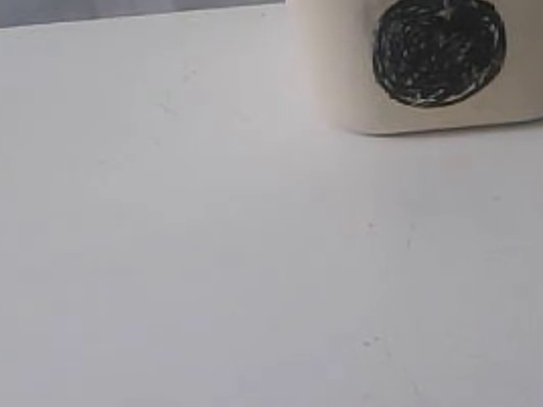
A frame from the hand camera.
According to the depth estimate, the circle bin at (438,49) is 19.2 in from the camera.
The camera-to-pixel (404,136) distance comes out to 20.8 in.
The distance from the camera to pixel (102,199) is 20.6 in.
